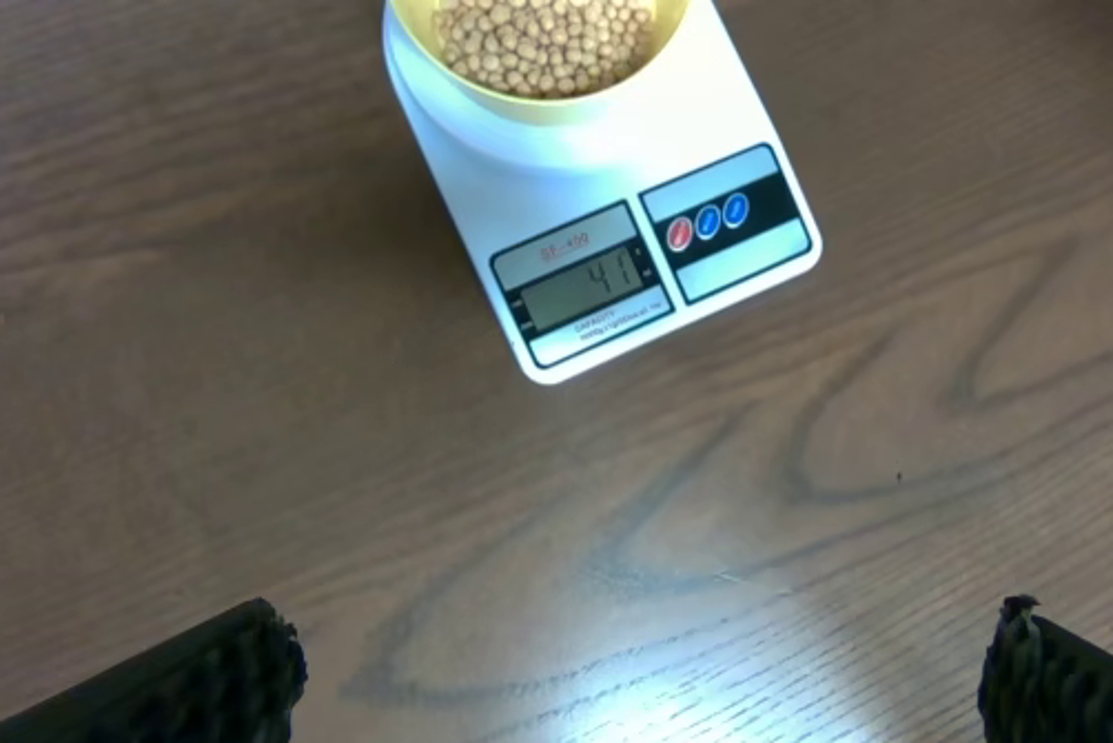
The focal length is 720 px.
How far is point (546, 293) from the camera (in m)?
0.318
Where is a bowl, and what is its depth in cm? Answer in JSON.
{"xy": [526, 109], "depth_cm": 26.9}
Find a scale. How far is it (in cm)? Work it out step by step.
Pixel: (635, 220)
Edge pixels: (449, 205), (746, 72)
Size in pixels = √((746 − 449)² + (205 − 72)²) = 325 px
Actual size ≈ 15.0 cm
Distance = focal length × actual size ÷ size in pixels = 720 × 15.0 ÷ 325 = 33.2 cm
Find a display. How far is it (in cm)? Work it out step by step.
Pixel: (601, 280)
Edge pixels: (527, 311), (636, 266)
Size in pixels = √((636 − 527)² + (311 − 266)²) = 118 px
Actual size ≈ 5.2 cm
Distance = focal length × actual size ÷ size in pixels = 720 × 5.2 ÷ 118 = 31.7 cm
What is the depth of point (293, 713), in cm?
30.7
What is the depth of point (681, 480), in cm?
33.5
